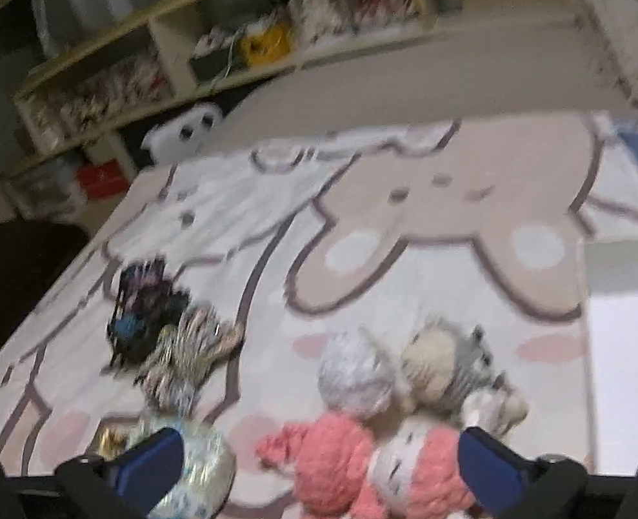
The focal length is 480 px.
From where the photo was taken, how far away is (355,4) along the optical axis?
1119 millimetres

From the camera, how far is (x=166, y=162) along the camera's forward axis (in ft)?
3.826

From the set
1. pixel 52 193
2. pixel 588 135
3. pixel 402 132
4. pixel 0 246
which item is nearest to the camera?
pixel 588 135

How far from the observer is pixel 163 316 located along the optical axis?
397mm

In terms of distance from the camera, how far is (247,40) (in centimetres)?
121.1

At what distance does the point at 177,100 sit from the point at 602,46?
1084 millimetres

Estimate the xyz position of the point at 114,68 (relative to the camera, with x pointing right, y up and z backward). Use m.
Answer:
(-0.682, 0.658, -1.430)

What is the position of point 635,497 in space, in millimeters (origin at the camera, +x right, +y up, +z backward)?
(54, -39, -61)

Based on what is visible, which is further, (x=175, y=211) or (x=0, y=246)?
(x=0, y=246)

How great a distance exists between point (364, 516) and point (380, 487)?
0.066ft

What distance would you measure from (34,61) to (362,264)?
2697 millimetres

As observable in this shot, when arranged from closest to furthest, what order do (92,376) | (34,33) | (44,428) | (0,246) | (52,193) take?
(44,428) < (92,376) < (0,246) < (52,193) < (34,33)

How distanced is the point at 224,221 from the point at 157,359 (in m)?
0.260

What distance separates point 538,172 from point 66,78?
64.56 inches

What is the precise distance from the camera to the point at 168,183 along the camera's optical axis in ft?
2.373

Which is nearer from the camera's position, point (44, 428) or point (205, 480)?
point (205, 480)

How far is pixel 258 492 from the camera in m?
0.271

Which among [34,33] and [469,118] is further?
[34,33]

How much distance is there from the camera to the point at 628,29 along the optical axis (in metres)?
0.594

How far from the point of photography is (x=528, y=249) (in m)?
0.380

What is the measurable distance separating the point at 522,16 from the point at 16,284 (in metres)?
1.407

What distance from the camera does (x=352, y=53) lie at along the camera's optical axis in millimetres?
1105

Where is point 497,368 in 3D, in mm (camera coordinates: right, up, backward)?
(120, -71, -301)
